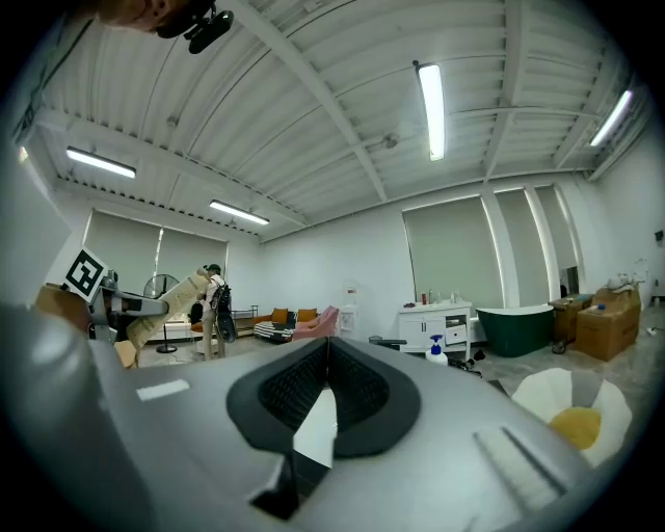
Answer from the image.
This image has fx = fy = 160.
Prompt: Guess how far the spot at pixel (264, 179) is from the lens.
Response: 2.11 metres

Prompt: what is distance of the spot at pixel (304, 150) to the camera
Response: 1.69 metres

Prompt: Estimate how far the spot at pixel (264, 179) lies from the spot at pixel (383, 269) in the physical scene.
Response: 2.42 metres

